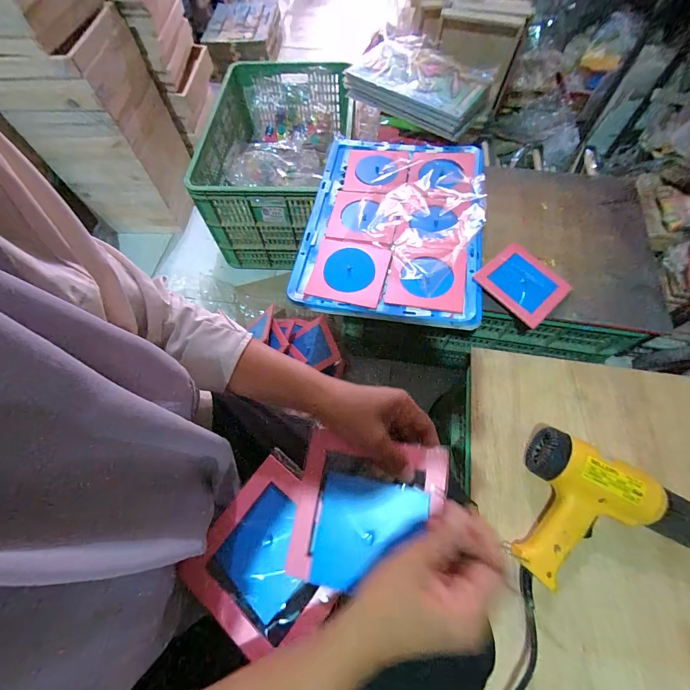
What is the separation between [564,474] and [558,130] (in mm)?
1318

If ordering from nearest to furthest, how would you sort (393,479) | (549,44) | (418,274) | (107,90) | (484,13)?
(393,479) < (418,274) < (107,90) < (484,13) < (549,44)

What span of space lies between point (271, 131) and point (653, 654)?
1.489 m

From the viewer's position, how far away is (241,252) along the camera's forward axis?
1.008 meters

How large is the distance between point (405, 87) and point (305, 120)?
18.70 inches

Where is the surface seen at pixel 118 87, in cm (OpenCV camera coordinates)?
(-59.3, -67.5, 85.1)

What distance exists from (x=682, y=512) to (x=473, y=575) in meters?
0.406

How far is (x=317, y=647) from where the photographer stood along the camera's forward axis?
0.233 meters

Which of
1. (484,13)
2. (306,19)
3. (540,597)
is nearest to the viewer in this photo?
(540,597)

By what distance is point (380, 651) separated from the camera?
0.739 ft

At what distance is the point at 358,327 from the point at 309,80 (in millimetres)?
873

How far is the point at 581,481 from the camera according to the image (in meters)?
0.418

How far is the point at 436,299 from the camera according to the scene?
589mm

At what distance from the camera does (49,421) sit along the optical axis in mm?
156

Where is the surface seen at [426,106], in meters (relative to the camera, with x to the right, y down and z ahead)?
(0.199, -0.581, 0.792)

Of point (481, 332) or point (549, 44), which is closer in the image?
point (481, 332)

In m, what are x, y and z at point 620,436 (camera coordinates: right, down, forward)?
(0.424, 0.140, 0.500)

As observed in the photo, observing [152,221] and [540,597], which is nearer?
[540,597]

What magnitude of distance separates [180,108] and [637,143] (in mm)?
1510

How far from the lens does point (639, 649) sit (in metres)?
0.399

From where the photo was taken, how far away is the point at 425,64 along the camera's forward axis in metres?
0.810

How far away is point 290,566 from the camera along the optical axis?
31.6 cm

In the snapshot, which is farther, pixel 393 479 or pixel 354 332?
pixel 354 332
